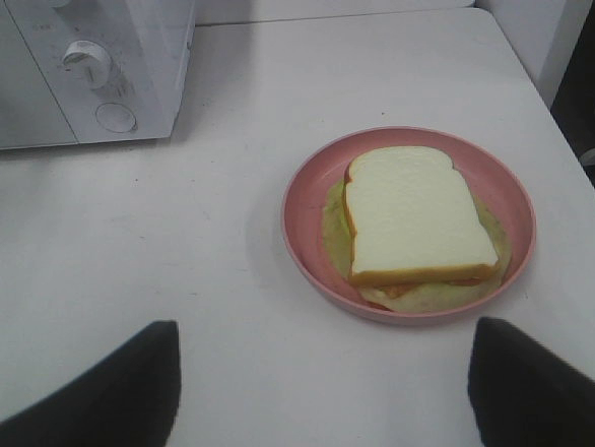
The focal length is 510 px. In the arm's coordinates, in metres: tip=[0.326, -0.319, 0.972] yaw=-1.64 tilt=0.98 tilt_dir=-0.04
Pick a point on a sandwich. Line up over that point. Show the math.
Sandwich: pixel (406, 208)
Going straight down, the gripper lands: below the image
Error right in the image ≈ 0.065 m
Error up in the image ≈ 0.196 m
Image right, in the arm's axes = (cos(yaw), sin(yaw)) = (cos(-1.64), sin(-1.64)) = (-0.069, -0.998)
Image up, in the arm's axes = (-sin(yaw), cos(yaw)) = (0.998, -0.069)
Move = error right × image right + error up × image up = 0.065 × (-0.069, -0.998) + 0.196 × (0.998, -0.069) = (0.191, -0.078) m
New position = tip + move = (0.326, -0.319) + (0.191, -0.078) = (0.517, -0.397) m
Distance to move = √(0.191² + (-0.078)²) = 0.206 m
Lined up already (within 0.02 m)? 0.206 ≥ 0.02, so no
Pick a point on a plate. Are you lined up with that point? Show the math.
Plate: pixel (306, 194)
Going straight down, the gripper lands: below the image
Error right in the image ≈ -0.017 m
Error up in the image ≈ 0.244 m
Image right, in the arm's axes = (cos(yaw), sin(yaw)) = (cos(-1.64), sin(-1.64)) = (-0.069, -0.998)
Image up, in the arm's axes = (-sin(yaw), cos(yaw)) = (0.998, -0.069)
Move = error right × image right + error up × image up = -0.017 × (-0.069, -0.998) + 0.244 × (0.998, -0.069) = (0.245, 0.000) m
New position = tip + move = (0.326, -0.319) + (0.245, 0.000) = (0.571, -0.319) m
Distance to move = √(0.245² + 0.000²) = 0.245 m
Lined up (within 0.02 m)? 0.245 ≥ 0.02, so no
